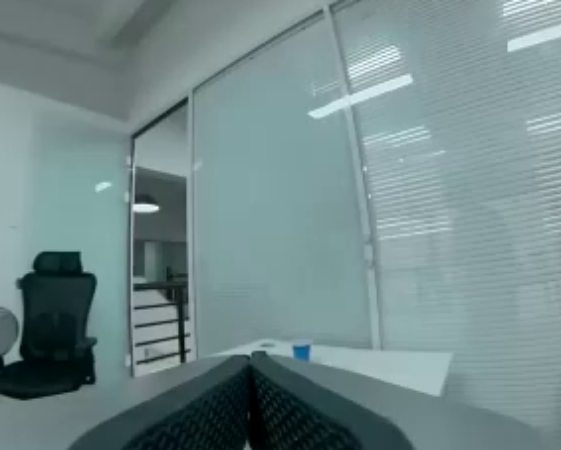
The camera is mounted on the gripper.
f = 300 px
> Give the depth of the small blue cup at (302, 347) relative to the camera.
~0.89 meters
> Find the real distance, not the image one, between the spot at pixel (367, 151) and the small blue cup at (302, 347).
~0.73 meters
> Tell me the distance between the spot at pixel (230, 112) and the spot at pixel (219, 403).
~1.64 meters
